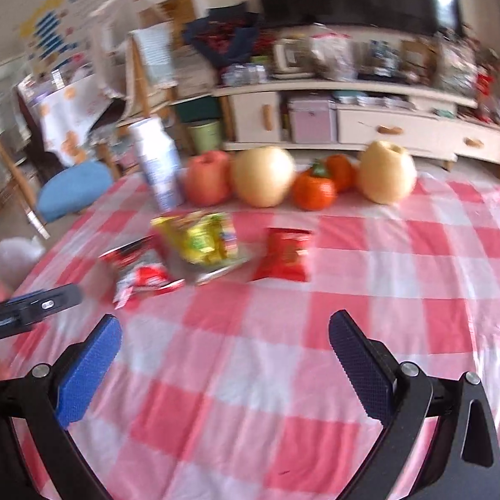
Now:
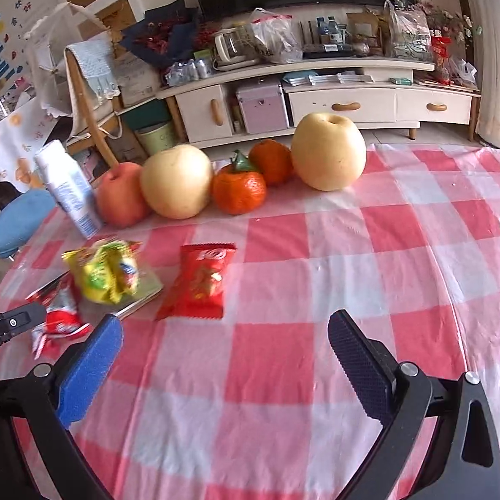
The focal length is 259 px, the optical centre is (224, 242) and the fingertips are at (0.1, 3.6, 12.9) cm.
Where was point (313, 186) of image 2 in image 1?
[370, 198]
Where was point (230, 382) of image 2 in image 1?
[308, 334]
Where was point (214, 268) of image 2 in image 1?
[299, 247]
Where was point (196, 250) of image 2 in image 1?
[281, 232]
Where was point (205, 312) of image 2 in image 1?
[295, 278]
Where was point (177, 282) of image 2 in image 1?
[268, 254]
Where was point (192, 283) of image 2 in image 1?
[282, 255]
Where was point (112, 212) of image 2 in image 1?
[200, 191]
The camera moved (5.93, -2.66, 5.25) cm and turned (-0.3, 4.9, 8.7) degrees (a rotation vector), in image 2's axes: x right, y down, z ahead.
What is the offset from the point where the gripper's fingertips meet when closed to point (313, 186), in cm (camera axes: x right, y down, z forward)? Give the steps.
In image 1: (370, 198)
Lens distortion: too large to triangulate
Depth: about 25.1 cm
Right of the camera: about 9.2 cm
Down from the camera: about -5.8 cm
From the fingertips = (right, down, depth) - fingertips = (9.2, -5.8, 25.1) - (0.1, 3.6, 12.9) = (9.1, -9.4, 12.2) cm
Would the fingertips close on that exact spot? no
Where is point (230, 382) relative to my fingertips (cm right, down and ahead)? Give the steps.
In image 1: (308, 334)
Lens distortion: too large to triangulate
Depth: about 15.0 cm
Right of the camera: about 0.4 cm
Down from the camera: about 9.1 cm
From the fingertips = (right, down, depth) - fingertips = (0.4, 9.1, 15.0) - (0.1, 3.6, 12.9) = (0.3, 5.5, 2.1) cm
Would the fingertips close on that exact spot? no
